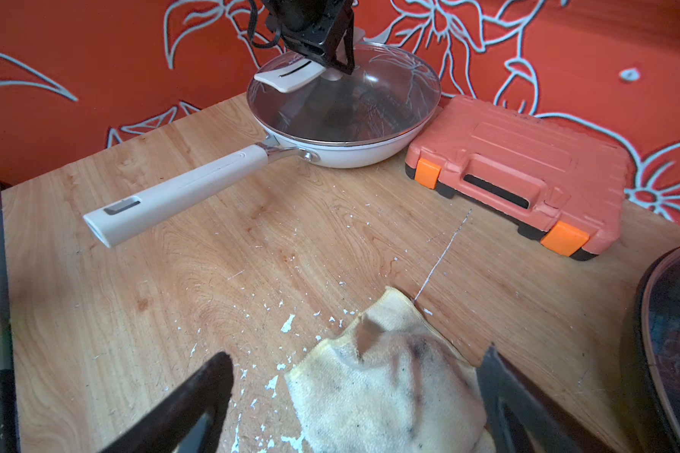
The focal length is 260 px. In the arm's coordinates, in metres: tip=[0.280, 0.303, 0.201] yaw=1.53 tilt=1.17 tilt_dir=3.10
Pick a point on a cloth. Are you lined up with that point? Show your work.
Cloth: pixel (379, 395)
Spot straight below the gripper: (357, 415)
Offset right in the image ~ 0.019 m
Offset up in the image ~ 0.014 m
Image right, in the arm's axes = (cos(yaw), sin(yaw)) = (cos(1.53), sin(1.53)) = (0.041, 0.999)
Image up, in the arm's axes = (-sin(yaw), cos(yaw)) = (-0.999, 0.041)
Move = offset right * image right + offset up * image up = 0.019 * (0.041, 0.999) + 0.014 * (-0.999, 0.041) = (-0.013, 0.020) m
Goal = tip + move = (0.280, 0.303) + (-0.013, 0.020) = (0.267, 0.323) m
Distance to move = sqrt((-0.013)**2 + 0.020**2) = 0.024 m
Lined up (within 0.02 m)? 0.024 >= 0.02, so no
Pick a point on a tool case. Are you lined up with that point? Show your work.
Tool case: pixel (513, 155)
Spot straight below the gripper: (357, 415)
Offset right in the image ~ 0.222 m
Offset up in the image ~ 0.279 m
Image right, in the arm's axes = (cos(yaw), sin(yaw)) = (cos(1.53), sin(1.53)) = (0.041, 0.999)
Image up, in the arm's axes = (-sin(yaw), cos(yaw)) = (-0.999, 0.041)
Move = offset right * image right + offset up * image up = 0.222 * (0.041, 0.999) + 0.279 * (-0.999, 0.041) = (-0.270, 0.233) m
Goal = tip + move = (0.280, 0.303) + (-0.270, 0.233) = (0.010, 0.536) m
Distance to move = sqrt((-0.270)**2 + 0.233**2) = 0.357 m
Lined up (within 0.02 m)? 0.357 >= 0.02, so no
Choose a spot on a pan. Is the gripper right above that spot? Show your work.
Pan: pixel (347, 155)
Spot straight below the gripper: (357, 415)
Offset right in the image ~ -0.016 m
Offset up in the image ~ 0.265 m
Image right, in the arm's axes = (cos(yaw), sin(yaw)) = (cos(1.53), sin(1.53)) = (0.041, 0.999)
Image up, in the arm's axes = (-sin(yaw), cos(yaw)) = (-0.999, 0.041)
Move = offset right * image right + offset up * image up = -0.016 * (0.041, 0.999) + 0.265 * (-0.999, 0.041) = (-0.265, -0.005) m
Goal = tip + move = (0.280, 0.303) + (-0.265, -0.005) = (0.015, 0.298) m
Distance to move = sqrt((-0.265)**2 + (-0.005)**2) = 0.265 m
Lined up (within 0.02 m)? 0.265 >= 0.02, so no
